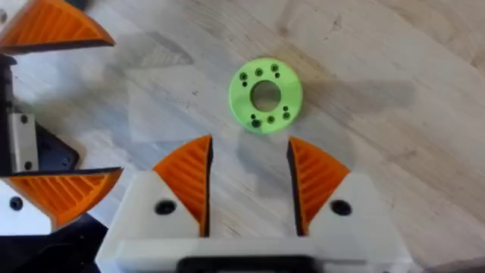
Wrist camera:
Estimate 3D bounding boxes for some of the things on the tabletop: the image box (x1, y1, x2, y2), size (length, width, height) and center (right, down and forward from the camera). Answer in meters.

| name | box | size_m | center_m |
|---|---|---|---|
| green ring | [229, 58, 302, 133] | [0.086, 0.085, 0.022] | [0.028, -0.050, 0.339] |

